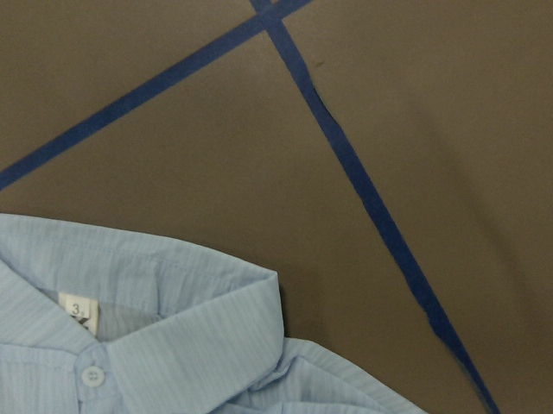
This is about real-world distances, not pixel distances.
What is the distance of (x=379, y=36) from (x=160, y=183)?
0.476 ft

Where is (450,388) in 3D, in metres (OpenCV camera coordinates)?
(0.089, 0.094, 0.204)

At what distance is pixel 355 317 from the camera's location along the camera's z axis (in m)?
0.211

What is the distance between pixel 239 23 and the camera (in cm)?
22.5

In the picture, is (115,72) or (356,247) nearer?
(356,247)

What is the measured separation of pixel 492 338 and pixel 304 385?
3.89 inches

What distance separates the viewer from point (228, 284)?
21.8 cm

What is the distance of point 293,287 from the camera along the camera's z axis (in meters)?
0.215

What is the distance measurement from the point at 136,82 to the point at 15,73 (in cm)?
7.7

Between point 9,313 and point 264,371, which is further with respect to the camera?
point 9,313

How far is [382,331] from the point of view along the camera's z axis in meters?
0.209

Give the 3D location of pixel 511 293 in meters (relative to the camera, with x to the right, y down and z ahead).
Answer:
(0.119, 0.045, 0.202)

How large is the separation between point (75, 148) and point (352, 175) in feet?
0.524

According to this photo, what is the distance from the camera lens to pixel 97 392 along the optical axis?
0.719 feet

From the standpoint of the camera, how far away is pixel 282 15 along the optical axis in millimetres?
222

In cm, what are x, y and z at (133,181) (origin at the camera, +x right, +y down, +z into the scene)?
(-8.2, -1.4, 22.8)

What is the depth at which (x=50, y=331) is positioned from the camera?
22.7 cm

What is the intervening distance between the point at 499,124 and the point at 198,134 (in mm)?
161

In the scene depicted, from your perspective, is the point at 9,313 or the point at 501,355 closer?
the point at 501,355

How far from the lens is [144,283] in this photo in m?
0.223

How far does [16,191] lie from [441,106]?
246 mm
